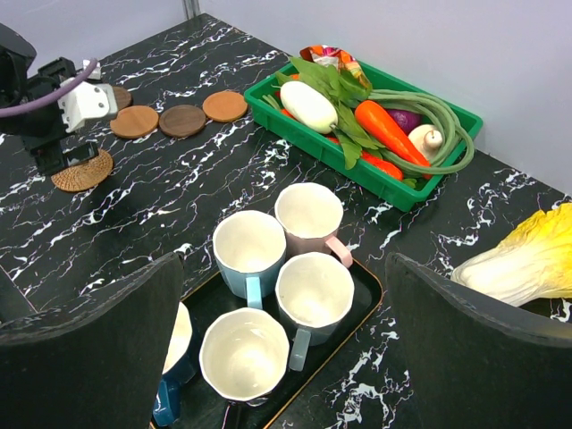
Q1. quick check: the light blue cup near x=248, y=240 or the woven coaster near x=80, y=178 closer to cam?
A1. The light blue cup

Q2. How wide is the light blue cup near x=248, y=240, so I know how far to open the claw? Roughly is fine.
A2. About 78 millimetres

